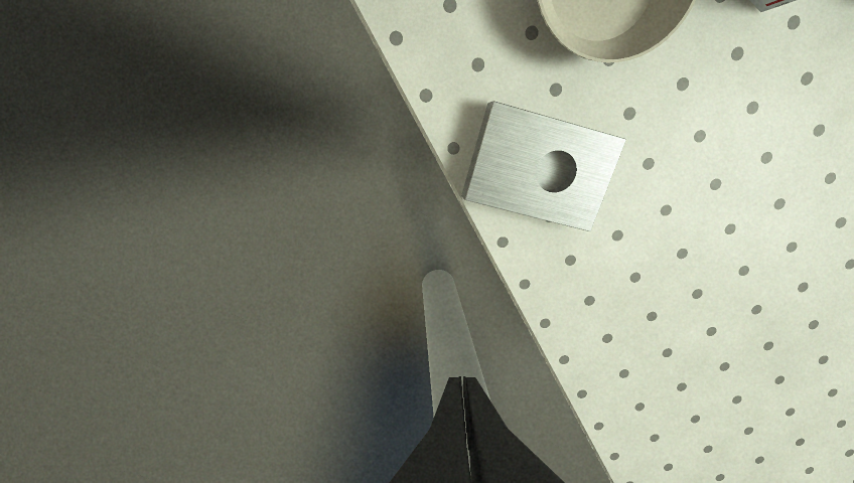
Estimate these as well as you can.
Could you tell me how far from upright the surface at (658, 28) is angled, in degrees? 34
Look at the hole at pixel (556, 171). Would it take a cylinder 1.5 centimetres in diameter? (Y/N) Y
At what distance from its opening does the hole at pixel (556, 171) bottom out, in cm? 1.3
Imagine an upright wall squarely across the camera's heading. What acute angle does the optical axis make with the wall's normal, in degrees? 74
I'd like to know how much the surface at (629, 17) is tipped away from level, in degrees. 0
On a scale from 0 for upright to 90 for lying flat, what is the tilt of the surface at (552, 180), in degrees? 90
